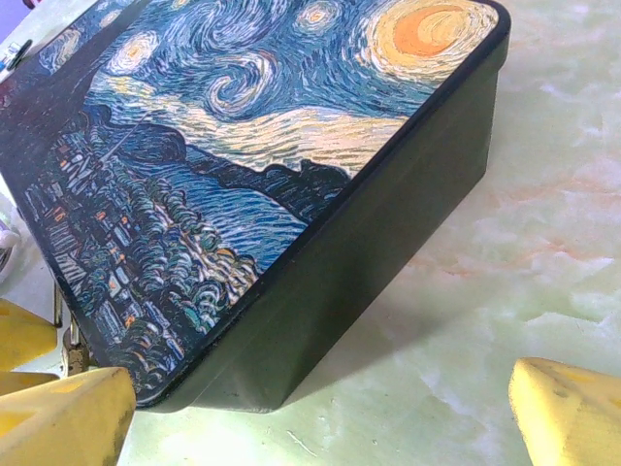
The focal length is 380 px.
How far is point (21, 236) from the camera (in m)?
0.29
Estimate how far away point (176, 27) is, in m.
0.19
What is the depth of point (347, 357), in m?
0.17
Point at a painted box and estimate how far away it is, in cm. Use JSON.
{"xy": [227, 170], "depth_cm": 12.8}
